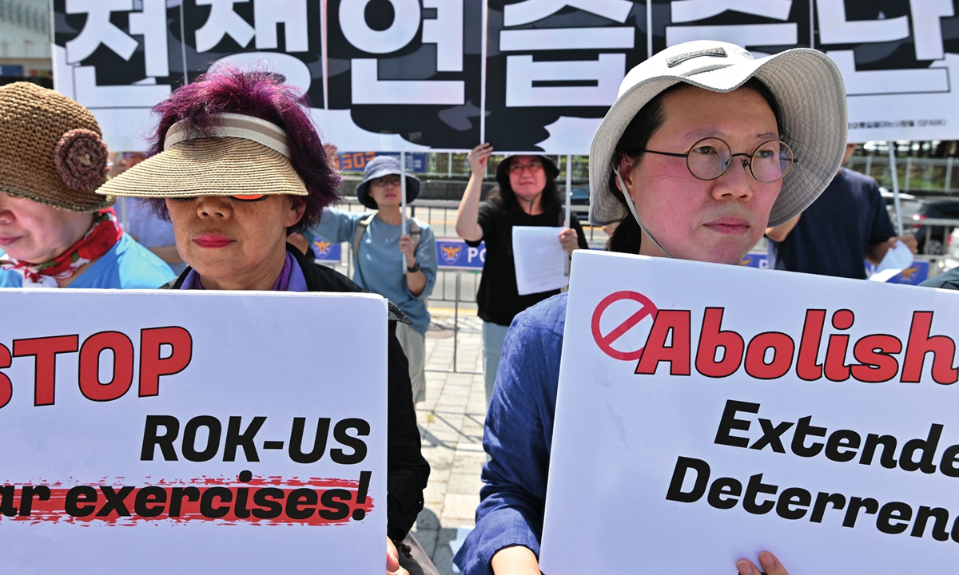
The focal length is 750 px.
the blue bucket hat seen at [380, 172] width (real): 0.27 m
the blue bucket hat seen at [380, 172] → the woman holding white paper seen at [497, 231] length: 0.62 m
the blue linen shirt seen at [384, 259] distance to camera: 3.30 m
